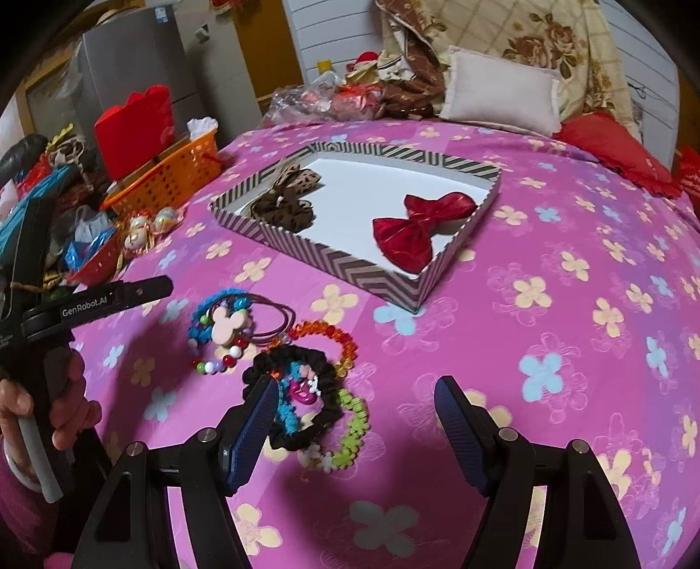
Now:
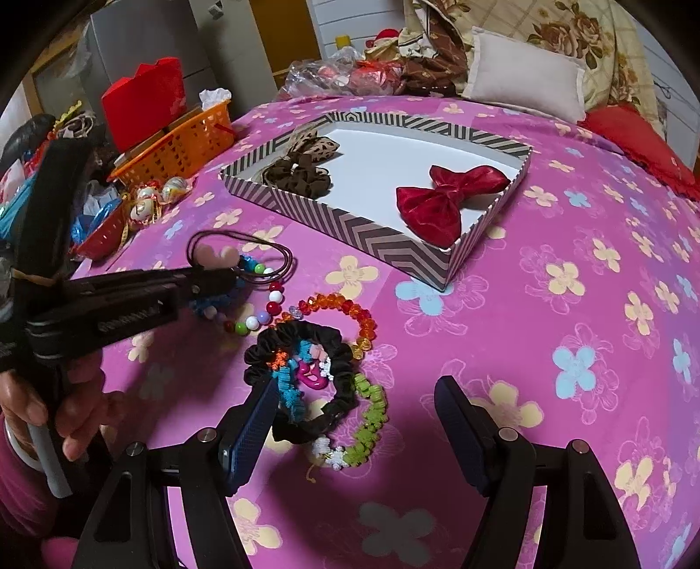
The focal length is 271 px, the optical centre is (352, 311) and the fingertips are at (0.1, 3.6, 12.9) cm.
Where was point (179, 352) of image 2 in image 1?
[181, 377]
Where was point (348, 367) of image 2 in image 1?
[333, 383]
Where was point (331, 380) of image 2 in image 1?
[319, 395]
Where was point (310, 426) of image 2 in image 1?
[302, 435]
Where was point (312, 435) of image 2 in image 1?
[304, 443]
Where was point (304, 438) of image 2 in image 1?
[298, 446]
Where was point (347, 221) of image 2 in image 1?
[328, 254]
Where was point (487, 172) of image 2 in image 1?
[457, 198]
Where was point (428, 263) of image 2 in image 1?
[400, 289]
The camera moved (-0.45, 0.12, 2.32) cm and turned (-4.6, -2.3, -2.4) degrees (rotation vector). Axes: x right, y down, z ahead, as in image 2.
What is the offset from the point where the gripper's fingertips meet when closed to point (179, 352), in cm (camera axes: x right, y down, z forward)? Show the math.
Same point in image 1: (181, 377)
Lens distortion: too large to triangulate
Depth by eye ≈ 18.6 cm
Right of the camera ≈ -14.1 cm
Down from the camera ≈ 3.3 cm
Offset = (right, down, depth) − fingertips = (-14.1, 3.3, 18.6) − (0.1, 3.6, 12.9) = (-14.2, -0.3, 5.7) cm
Between the fingers? no
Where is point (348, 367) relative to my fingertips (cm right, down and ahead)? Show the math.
Same point in image 1: (333, 383)
Lens distortion: small
Corrected for the turn = (333, 383) rotated by (4.6, 2.3, 2.4) degrees = (342, 359)
Shift in y = 359 − 367 = -8 px, too small to triangulate
Depth by eye ≈ 13.6 cm
Right of the camera = (x − centre x) × depth ÷ focal length = (348 − 352) × 13.6 ÷ 271 = -0.2 cm
Down from the camera = (y − centre y) × depth ÷ focal length = (367 − 311) × 13.6 ÷ 271 = 2.8 cm
Offset = (right, down, depth) − fingertips = (-0.2, 2.8, 13.6) − (0.1, 3.6, 12.9) = (-0.3, -0.8, 0.7) cm
Between the fingers? maybe
